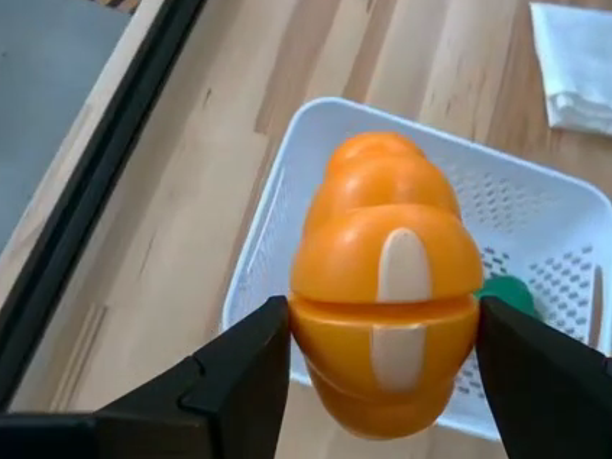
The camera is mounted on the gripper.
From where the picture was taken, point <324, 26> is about 0.378 m away.
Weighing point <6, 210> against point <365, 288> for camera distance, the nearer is point <365, 288>.
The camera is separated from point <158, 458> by 0.045 m.
